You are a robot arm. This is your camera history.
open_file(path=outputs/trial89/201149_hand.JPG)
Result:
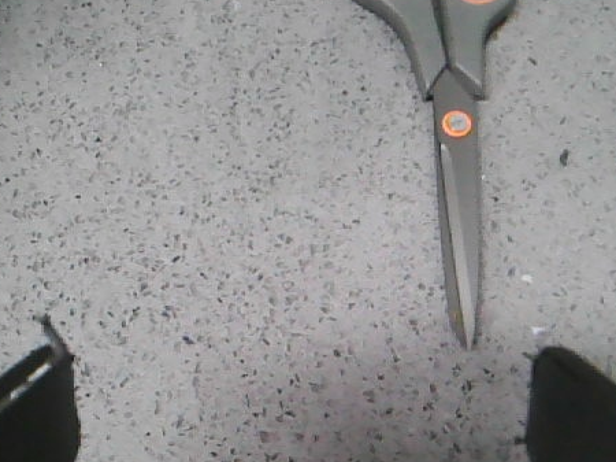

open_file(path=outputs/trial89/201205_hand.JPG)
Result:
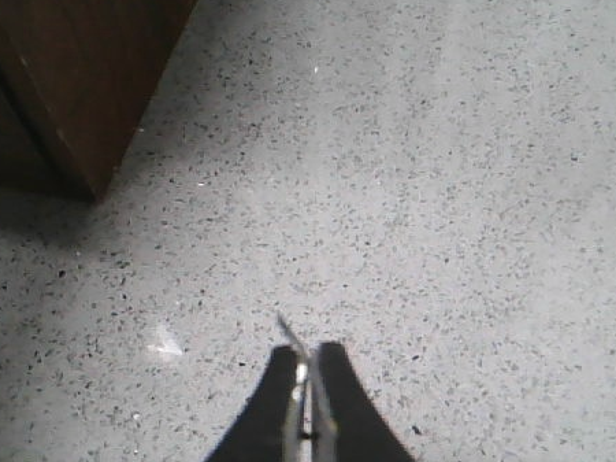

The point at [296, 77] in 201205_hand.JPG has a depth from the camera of 0.35m.
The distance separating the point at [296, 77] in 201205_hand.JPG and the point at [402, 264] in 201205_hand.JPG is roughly 0.12m.
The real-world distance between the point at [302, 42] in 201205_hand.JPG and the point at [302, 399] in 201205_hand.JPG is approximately 0.29m.
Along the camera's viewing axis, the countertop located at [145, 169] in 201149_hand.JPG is 0.24m out.
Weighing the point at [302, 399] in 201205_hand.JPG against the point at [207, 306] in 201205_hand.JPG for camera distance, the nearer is the point at [302, 399] in 201205_hand.JPG.
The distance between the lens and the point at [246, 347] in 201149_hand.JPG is 0.22m.
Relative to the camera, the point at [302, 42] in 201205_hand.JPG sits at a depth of 0.36m.
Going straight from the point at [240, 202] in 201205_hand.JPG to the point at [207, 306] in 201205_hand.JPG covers 0.05m.
